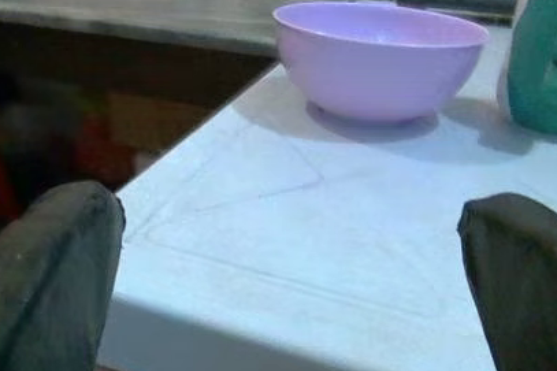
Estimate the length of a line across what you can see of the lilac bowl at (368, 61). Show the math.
Real span ≈ 12.2 cm
Endpoints: (279, 55), (473, 69)
Apparent span = √((473 − 279)² + (69 − 55)²) = 195 px
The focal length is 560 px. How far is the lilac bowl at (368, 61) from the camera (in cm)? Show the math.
Distance = focal length × real span / apparent span = 560 × 12.2 / 195 = 35.0 cm
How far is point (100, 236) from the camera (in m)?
0.09
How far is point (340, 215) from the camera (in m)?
0.26
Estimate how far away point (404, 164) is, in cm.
31.4
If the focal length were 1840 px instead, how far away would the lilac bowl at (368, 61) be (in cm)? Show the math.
Distance = focal length × real span / apparent span = 1840 × 12.2 / 195 = 115.1 cm
